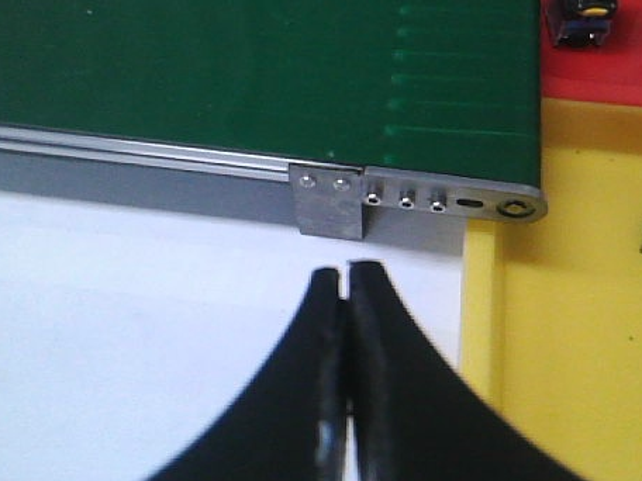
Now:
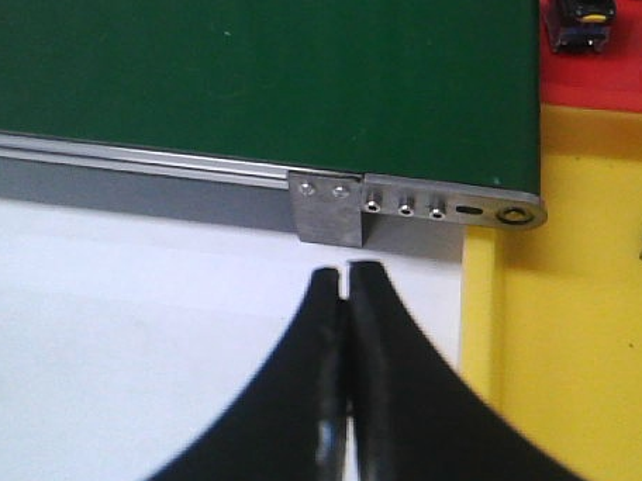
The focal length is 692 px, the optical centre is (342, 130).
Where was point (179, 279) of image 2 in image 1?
[179, 271]
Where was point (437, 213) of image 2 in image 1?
[437, 205]
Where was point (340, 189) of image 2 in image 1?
[340, 181]
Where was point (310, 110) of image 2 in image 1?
[311, 103]
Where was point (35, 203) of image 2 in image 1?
[36, 195]
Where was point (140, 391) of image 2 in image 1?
[140, 383]
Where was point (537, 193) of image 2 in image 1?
[537, 186]
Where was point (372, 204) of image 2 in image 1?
[373, 197]
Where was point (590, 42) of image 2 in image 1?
[591, 36]
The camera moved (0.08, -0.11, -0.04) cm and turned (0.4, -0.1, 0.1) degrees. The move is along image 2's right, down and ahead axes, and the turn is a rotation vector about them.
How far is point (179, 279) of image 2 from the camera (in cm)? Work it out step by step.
In image 1: (179, 271)
Lens distortion: small
Without the rotation = (179, 271) rotated by (-0.4, 0.1, -0.1) degrees = (180, 276)
Disparity in y = 276 − 279 = -3 px, too small to triangulate
Depth by eye ≈ 35.4 cm
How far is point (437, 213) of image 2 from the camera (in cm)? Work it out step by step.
In image 1: (437, 205)
Lens distortion: small
Without the rotation = (437, 205) rotated by (-0.4, 0.1, -0.1) degrees = (438, 210)
Disparity in y = 210 − 213 = -3 px, too small to triangulate
Depth by eye ≈ 30.7 cm
